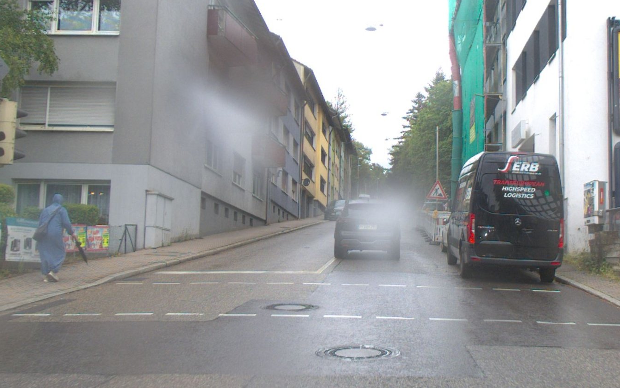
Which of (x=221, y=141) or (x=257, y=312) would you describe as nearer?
(x=257, y=312)

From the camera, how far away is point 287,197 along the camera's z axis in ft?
169

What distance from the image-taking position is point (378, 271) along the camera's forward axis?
16538 millimetres

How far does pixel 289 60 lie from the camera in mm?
47795

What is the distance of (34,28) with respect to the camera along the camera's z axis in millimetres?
21040

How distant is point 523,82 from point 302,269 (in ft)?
46.0

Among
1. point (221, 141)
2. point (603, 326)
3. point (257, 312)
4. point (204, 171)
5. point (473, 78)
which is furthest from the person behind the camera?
point (473, 78)

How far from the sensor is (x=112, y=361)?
7277mm

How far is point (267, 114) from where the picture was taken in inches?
1640

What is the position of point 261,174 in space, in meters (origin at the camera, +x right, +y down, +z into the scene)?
(-2.63, -1.01, 41.25)

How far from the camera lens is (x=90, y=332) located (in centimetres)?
896

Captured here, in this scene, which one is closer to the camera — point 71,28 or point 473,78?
point 71,28

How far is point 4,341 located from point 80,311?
8.24 ft

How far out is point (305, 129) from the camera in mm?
62377

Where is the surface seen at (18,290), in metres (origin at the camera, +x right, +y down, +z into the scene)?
(-4.97, 1.57, 13.16)

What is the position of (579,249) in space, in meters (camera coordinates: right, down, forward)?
(7.16, 1.40, 19.48)

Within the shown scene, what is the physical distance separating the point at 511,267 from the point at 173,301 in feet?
23.9

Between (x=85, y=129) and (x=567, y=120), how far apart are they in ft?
46.1

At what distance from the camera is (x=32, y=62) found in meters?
20.2

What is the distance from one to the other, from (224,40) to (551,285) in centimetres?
1795

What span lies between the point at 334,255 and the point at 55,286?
7789mm

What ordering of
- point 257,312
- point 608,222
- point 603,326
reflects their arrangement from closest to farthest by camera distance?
point 603,326 < point 257,312 < point 608,222

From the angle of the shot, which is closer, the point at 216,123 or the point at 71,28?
the point at 71,28
